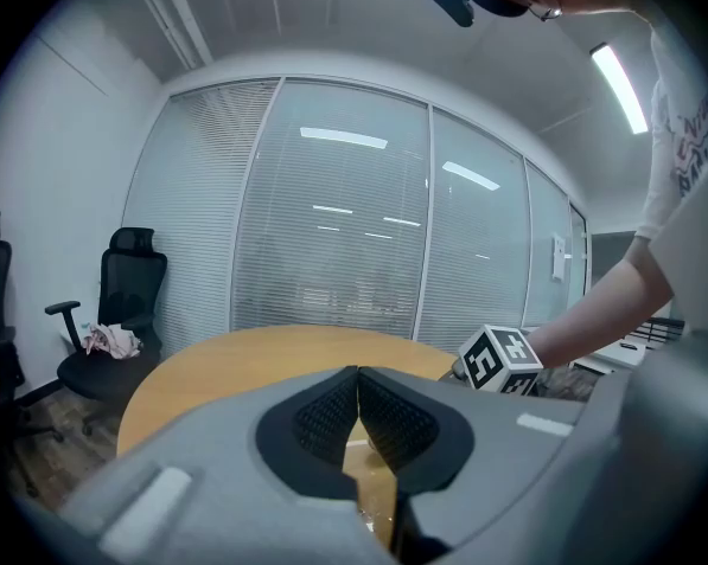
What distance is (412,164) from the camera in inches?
39.74

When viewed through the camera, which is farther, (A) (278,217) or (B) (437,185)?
(B) (437,185)

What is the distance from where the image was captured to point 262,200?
0.918 meters

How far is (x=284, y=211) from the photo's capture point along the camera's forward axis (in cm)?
93.8

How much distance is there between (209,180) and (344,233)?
0.943 meters

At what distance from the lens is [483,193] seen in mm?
1093

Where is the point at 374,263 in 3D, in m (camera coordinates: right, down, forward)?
(0.116, -0.110, 1.019)

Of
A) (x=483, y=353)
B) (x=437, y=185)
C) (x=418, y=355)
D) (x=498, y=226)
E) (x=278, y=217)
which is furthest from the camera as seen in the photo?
(x=498, y=226)

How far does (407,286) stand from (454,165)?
958 millimetres

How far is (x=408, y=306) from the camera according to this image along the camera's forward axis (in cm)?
106.2

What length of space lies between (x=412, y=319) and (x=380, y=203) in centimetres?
73.5

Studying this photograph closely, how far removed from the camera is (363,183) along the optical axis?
3.219 feet

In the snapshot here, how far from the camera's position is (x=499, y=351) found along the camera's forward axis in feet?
0.497

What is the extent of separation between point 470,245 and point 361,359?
1060 mm

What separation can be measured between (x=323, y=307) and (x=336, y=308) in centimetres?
7.4

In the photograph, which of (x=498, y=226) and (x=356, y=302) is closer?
(x=356, y=302)

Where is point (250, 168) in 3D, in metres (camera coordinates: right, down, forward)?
(-0.626, -0.685, 0.889)

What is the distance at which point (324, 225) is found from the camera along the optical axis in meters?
0.971

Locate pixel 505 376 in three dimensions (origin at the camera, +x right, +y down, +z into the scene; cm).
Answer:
(15.1, 9.5, 13.4)

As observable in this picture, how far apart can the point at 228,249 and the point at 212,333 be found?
52.9 centimetres

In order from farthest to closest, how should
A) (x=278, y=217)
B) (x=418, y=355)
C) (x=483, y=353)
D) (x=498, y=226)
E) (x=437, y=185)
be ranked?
(x=498, y=226)
(x=437, y=185)
(x=278, y=217)
(x=418, y=355)
(x=483, y=353)

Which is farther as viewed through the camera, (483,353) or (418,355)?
(418,355)

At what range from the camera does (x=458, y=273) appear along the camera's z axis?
3.576 feet
